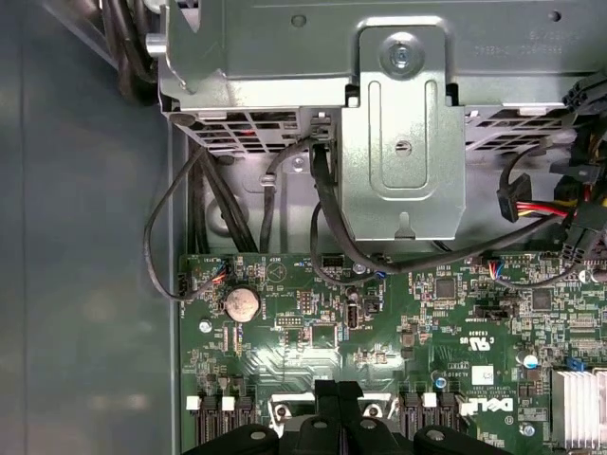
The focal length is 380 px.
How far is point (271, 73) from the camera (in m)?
0.15
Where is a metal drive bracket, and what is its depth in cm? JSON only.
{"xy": [401, 156], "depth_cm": 14.6}
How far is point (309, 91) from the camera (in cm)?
14.9
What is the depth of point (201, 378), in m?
0.23
